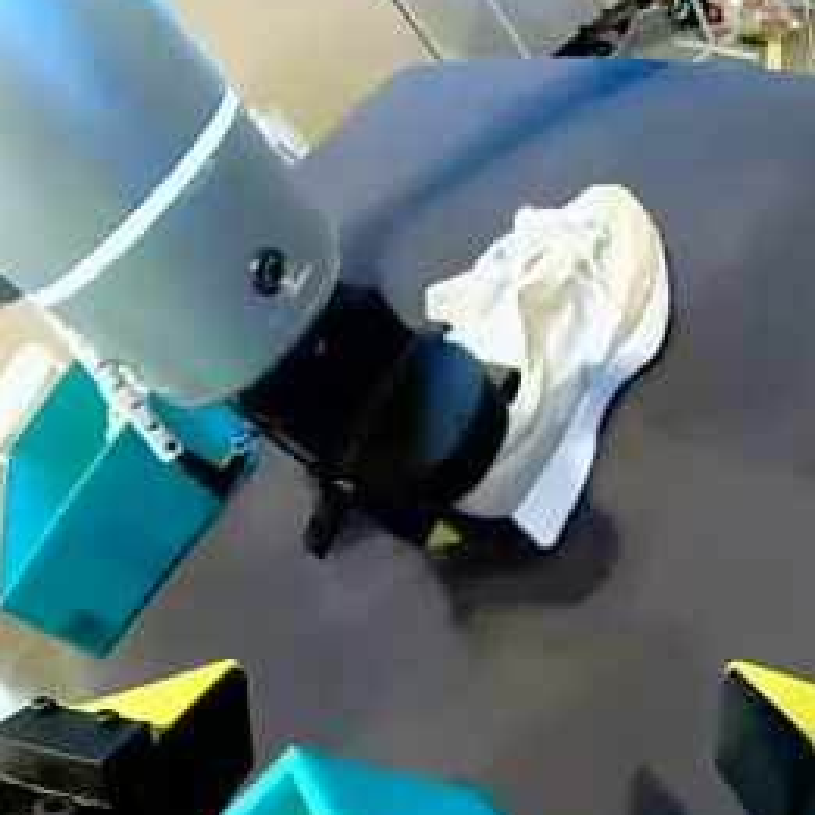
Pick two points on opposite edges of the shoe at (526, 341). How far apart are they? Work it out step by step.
Actual size ≈ 13.5 cm
Edges: (433, 291), (617, 390)
Size in the image = √((617 − 433)² + (390 − 291)²) = 209 px
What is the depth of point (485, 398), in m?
0.263
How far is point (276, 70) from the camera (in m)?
2.016
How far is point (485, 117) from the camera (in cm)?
82.0
